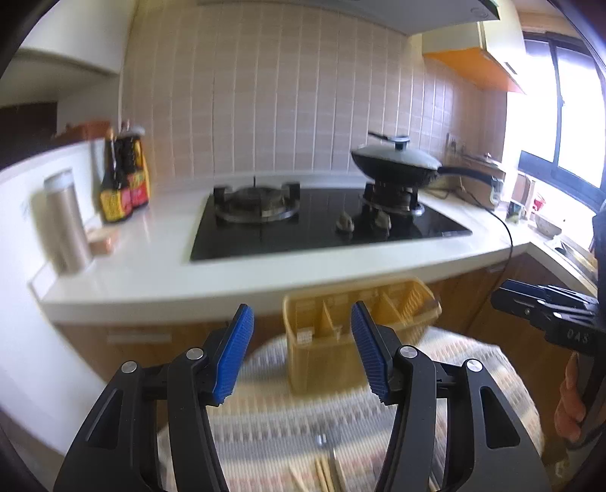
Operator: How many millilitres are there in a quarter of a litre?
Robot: 250 millilitres
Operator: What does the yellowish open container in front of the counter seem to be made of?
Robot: Plastic
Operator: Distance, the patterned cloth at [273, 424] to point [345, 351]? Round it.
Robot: Straight line: 15 cm.
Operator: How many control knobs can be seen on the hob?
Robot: Two control knobs can be seen on the hob.
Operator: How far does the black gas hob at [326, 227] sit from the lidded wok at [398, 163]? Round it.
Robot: Around 26 cm, point to point.
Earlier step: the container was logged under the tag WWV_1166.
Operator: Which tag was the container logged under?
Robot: WWV_1166
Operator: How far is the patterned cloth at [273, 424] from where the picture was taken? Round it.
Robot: I'd say 25 cm.
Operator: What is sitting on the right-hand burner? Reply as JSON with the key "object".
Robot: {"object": "wok with a lid"}
